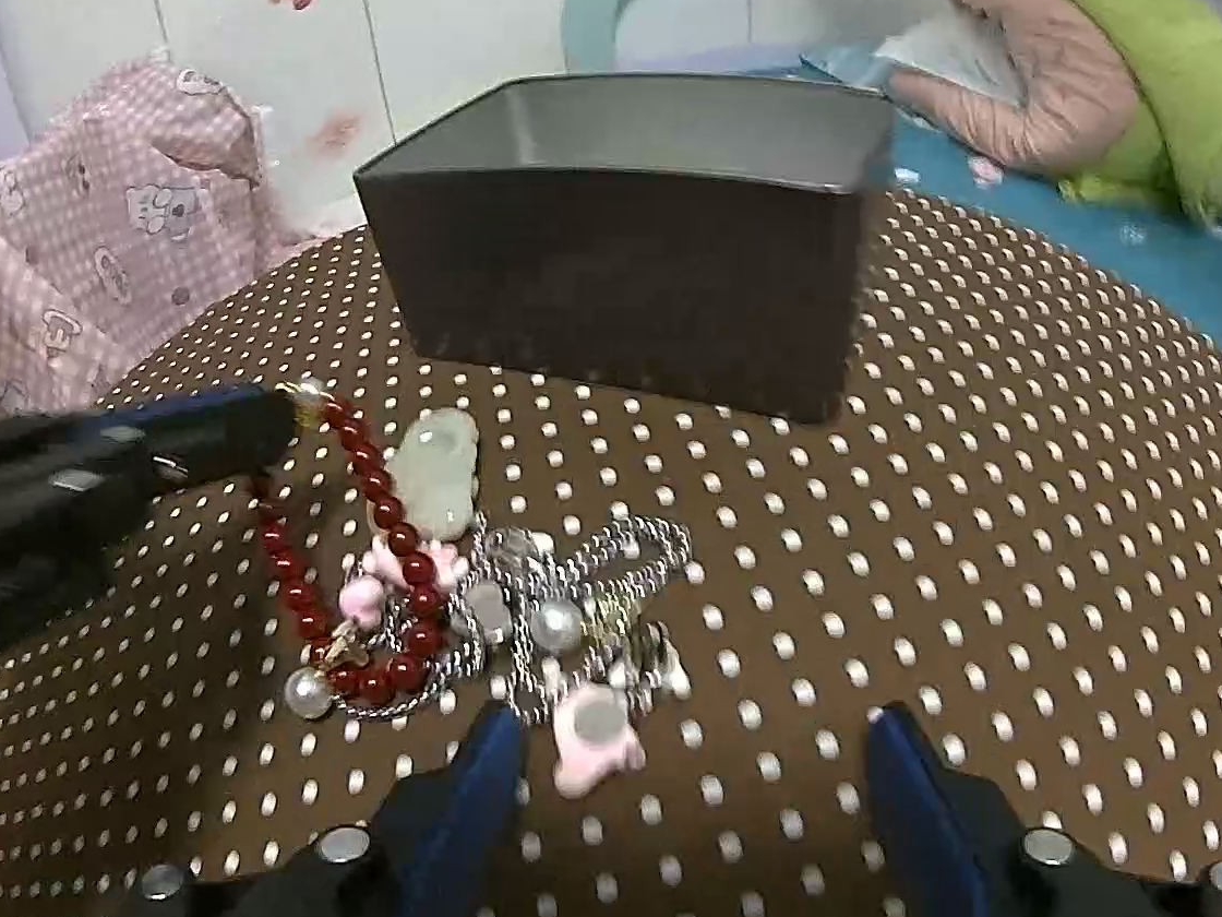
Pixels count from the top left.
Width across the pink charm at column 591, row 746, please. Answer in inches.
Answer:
0.6 in
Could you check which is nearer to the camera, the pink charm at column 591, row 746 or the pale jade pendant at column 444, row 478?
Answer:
the pink charm
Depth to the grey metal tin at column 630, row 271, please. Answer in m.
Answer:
0.158 m
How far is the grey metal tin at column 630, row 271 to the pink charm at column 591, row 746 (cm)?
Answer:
11.2 cm
